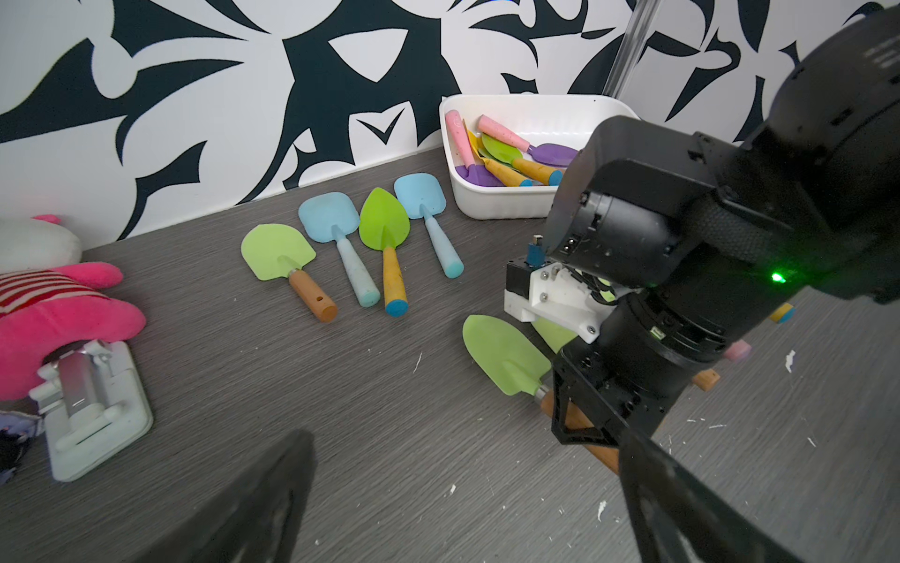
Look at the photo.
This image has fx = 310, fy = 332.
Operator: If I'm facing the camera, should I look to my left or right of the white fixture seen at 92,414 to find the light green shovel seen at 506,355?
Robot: left
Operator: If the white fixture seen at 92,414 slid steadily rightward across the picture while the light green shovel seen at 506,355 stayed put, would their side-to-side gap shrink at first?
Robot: yes
